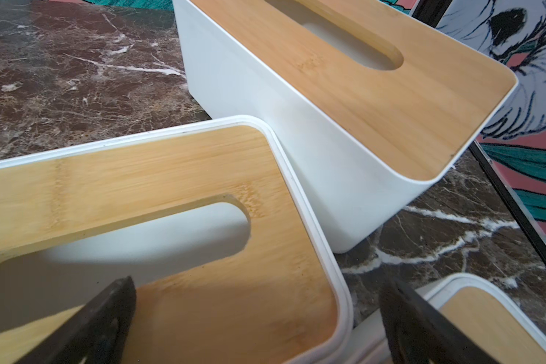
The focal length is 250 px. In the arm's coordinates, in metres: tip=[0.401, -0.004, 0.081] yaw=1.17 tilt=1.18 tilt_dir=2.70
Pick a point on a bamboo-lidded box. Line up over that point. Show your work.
Bamboo-lidded box: at (134, 208)
Going straight down, the gripper lands at: (254, 296)
Gap right in the image ≈ -0.059 m
Gap up in the image ≈ 0.034 m
Image right, in the arm's axes = (cos(yaw), sin(yaw)) = (cos(1.17), sin(1.17)) = (0.390, 0.921)
Image up, in the arm's axes = (-sin(yaw), cos(yaw)) = (-0.921, 0.390)
Move = gap right × image right + gap up × image up = -0.059 × (0.390, 0.921) + 0.034 × (-0.921, 0.390) = (-0.054, -0.041) m
Goal = tip + move = (0.401, -0.004) + (-0.054, -0.041) = (0.347, -0.045) m
Length of the move = √((-0.054)² + (-0.041)²) = 0.068 m
Lined up already (within 0.02 m)? 0.068 ≥ 0.02, so no
